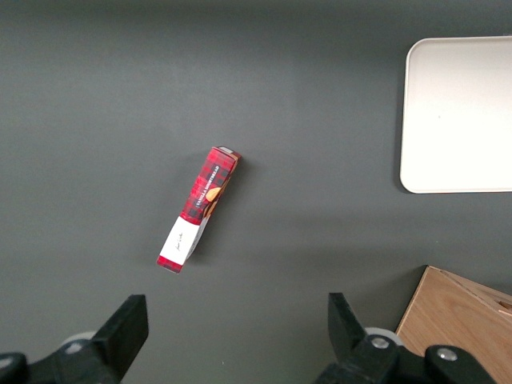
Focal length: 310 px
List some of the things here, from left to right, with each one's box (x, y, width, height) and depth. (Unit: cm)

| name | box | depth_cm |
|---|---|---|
| red and white box | [157, 146, 84, 128] | 47.5 |
| wooden block | [397, 266, 115, 118] | 49.8 |
| white tray | [401, 36, 111, 157] | 55.7 |

